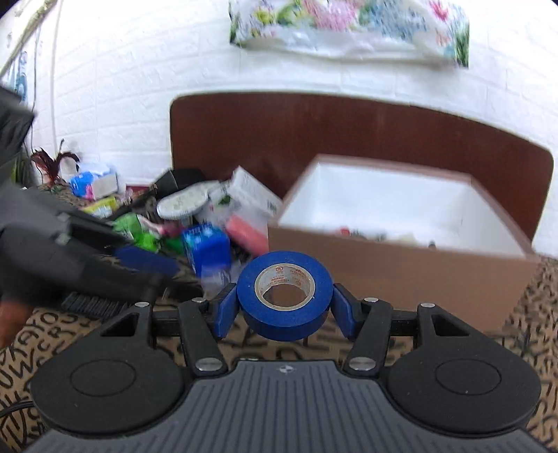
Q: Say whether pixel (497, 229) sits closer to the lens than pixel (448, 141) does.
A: Yep.
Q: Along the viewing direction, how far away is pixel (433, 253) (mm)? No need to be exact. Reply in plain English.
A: The distance between the lens and pixel (433, 253) is 209 millimeters.
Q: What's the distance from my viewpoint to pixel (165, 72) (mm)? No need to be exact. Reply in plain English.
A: From the viewpoint of this photo, pixel (165, 72) is 492 millimeters away.
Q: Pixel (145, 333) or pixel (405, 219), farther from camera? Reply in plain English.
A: Of pixel (145, 333) and pixel (405, 219), the more remote from the camera is pixel (405, 219).
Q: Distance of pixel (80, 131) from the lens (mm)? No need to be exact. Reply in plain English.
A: Looking through the camera, pixel (80, 131) is about 628 millimeters away.
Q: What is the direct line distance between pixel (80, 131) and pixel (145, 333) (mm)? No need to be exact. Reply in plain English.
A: A string stretched from pixel (80, 131) to pixel (145, 333) would measure 930 millimeters.
